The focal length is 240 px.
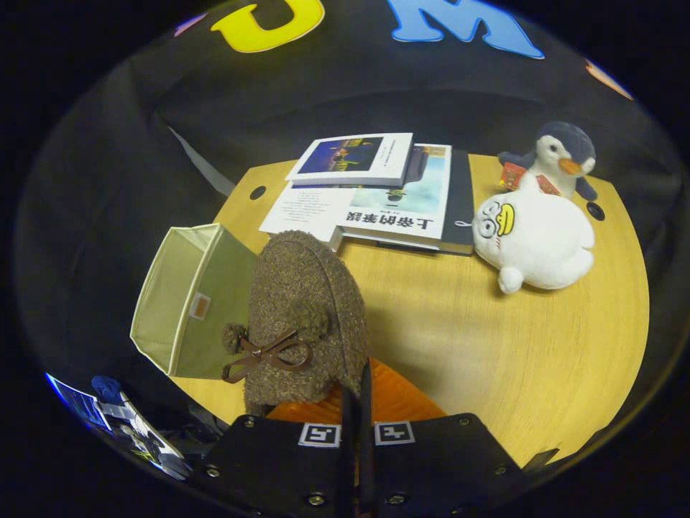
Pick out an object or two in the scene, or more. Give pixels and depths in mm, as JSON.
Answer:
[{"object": "brown fuzzy shoe", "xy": [306, 324], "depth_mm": 113}, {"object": "open beige storage box", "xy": [192, 309], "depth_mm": 279}, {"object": "wooden table", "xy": [537, 360], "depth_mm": 224}]

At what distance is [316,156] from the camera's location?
46.0 centimetres

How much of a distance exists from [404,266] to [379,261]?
0.046 meters

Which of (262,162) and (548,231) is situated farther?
(262,162)

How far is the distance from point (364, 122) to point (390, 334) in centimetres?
57.3

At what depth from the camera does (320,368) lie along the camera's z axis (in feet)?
0.339

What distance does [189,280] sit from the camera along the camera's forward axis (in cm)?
45.3

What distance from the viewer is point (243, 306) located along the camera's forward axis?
384 millimetres

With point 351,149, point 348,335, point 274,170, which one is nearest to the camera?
point 348,335

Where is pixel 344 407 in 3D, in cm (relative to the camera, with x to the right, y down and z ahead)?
(-0.1, 7.1, 8.1)

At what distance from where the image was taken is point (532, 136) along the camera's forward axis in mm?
346

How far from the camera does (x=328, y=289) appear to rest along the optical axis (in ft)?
0.420

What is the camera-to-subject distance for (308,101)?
49.5cm

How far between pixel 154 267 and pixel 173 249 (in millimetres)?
66

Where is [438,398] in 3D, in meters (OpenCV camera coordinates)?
(0.129, 0.225, 0.259)

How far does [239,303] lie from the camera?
1.233 feet

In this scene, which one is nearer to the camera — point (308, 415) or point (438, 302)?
point (308, 415)

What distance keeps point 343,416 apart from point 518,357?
0.312 meters
